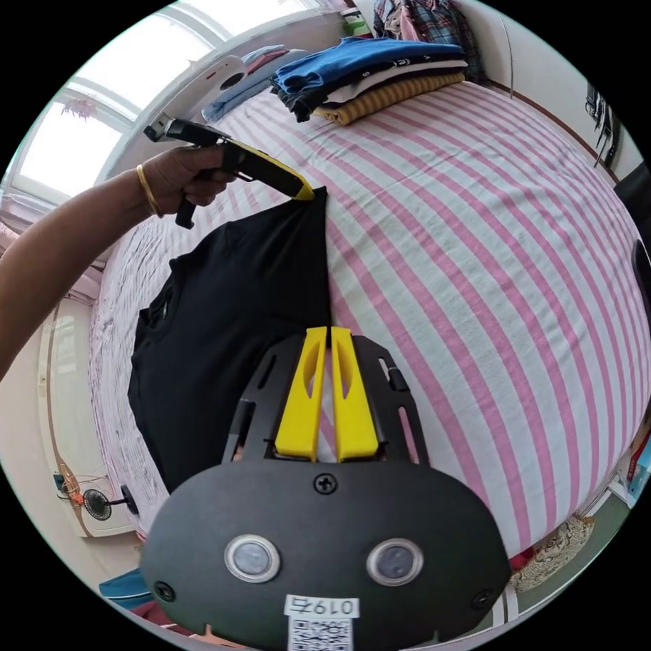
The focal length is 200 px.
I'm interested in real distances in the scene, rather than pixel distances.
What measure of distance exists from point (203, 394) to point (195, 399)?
3.1cm

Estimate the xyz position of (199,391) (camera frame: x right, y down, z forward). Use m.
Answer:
(-0.241, 0.125, 0.325)

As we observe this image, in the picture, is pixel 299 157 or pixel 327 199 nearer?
pixel 327 199

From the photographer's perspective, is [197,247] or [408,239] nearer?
[408,239]

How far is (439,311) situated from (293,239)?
0.23m

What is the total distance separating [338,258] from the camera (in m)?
0.26

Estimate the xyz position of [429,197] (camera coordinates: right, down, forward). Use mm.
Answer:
(138, -171, 215)

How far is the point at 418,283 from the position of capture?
0.692 ft

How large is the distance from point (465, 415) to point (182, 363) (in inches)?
19.53

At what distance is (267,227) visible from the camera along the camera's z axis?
0.31 meters

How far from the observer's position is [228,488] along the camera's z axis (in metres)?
0.04

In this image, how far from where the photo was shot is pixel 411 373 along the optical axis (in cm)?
20.0

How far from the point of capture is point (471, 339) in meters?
0.18

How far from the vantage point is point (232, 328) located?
311 mm

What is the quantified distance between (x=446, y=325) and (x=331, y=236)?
0.19 m

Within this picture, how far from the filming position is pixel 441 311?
19.5 centimetres

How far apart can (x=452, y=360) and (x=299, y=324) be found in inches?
7.46

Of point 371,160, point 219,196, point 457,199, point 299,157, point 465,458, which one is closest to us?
point 465,458

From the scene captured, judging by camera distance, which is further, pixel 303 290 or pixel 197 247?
pixel 197 247

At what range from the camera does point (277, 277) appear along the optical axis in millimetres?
285

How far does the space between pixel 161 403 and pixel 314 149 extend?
2.265 feet

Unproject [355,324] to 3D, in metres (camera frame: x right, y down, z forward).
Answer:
(0.035, -0.002, 0.236)

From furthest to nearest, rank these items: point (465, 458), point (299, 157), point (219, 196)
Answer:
point (219, 196) > point (299, 157) > point (465, 458)
